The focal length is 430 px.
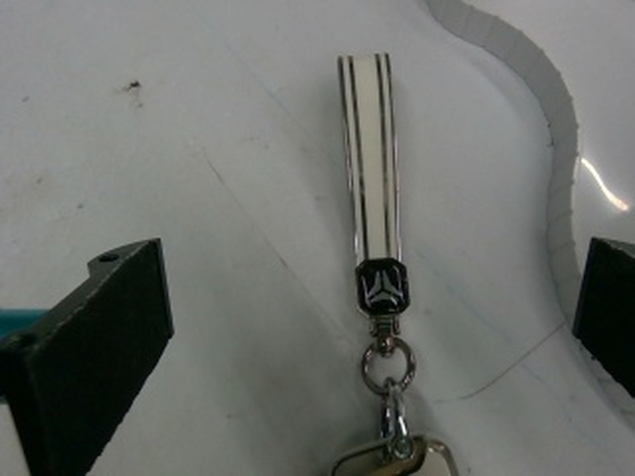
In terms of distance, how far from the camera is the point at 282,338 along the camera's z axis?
13.8 cm

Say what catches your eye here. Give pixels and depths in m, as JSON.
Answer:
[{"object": "keychain", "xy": [372, 179], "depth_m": 0.137}]

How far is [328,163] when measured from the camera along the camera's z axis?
155mm

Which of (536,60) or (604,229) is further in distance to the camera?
(536,60)

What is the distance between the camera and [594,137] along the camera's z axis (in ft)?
0.450

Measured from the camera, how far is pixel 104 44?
0.580 ft

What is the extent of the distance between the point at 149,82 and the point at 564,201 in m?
0.157

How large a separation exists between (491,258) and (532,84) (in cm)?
6.9

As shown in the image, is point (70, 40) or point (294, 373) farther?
point (70, 40)

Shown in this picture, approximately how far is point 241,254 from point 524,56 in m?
0.124

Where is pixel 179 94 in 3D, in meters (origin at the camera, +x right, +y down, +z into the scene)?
(-0.053, -0.056, 0.168)

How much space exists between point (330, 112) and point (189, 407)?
11.2cm

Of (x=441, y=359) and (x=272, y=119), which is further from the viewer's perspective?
(x=272, y=119)

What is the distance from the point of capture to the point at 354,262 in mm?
144

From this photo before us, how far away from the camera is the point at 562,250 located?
133 millimetres

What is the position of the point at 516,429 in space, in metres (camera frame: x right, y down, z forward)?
(0.059, 0.057, 0.126)

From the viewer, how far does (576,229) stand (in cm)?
12.9

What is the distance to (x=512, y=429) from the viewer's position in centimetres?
12.6
